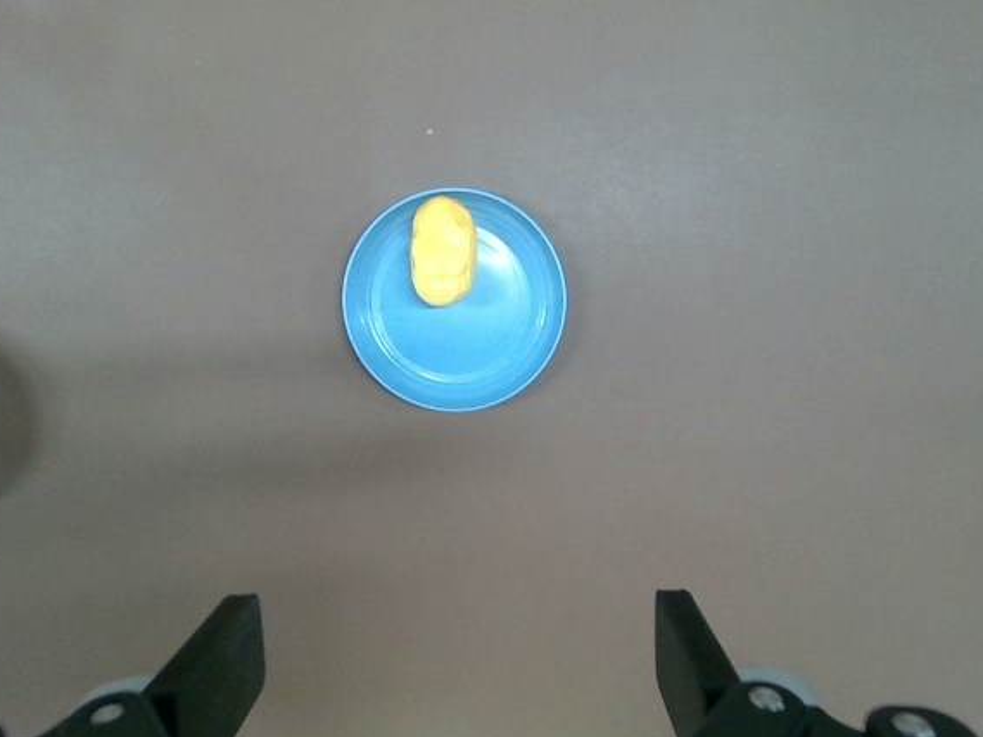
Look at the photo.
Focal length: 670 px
What's the depth of the plate @ column 500, row 349 in this frame? -> In camera coordinates, the plate @ column 500, row 349 has a depth of 0.615 m.
What's the depth of the potato @ column 443, row 252 in this frame? -> In camera coordinates, the potato @ column 443, row 252 has a depth of 0.550 m.
How far should the jaws open to grab the potato @ column 443, row 252? -> Measured across, the potato @ column 443, row 252 comes to 0.055 m.
How far apart, point to point, are the plate @ column 500, row 349 and the potato @ column 443, row 252? -> The direct distance between the plate @ column 500, row 349 and the potato @ column 443, row 252 works out to 0.112 m.
Okay, and how long is the potato @ column 443, row 252? -> Lengthwise, the potato @ column 443, row 252 comes in at around 0.091 m.
